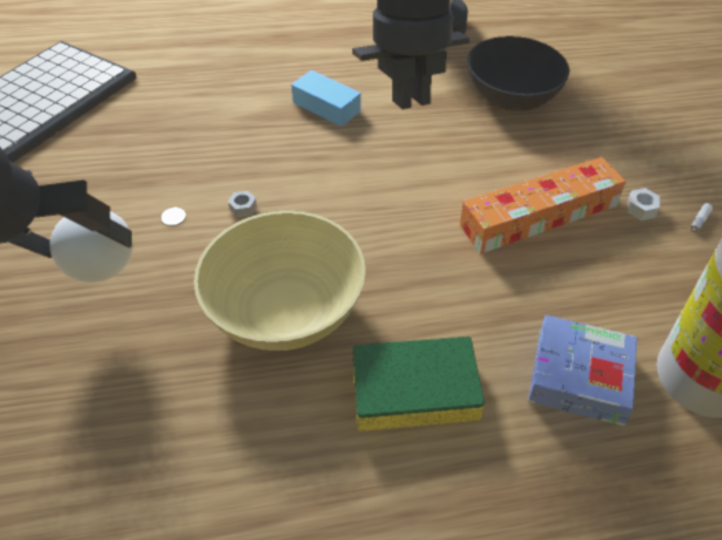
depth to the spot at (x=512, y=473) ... 59 cm.
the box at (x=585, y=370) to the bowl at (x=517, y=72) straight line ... 48 cm.
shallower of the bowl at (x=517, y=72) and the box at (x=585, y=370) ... The box.
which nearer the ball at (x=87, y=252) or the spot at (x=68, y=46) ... The ball at (x=87, y=252).
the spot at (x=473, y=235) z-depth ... 74 cm.
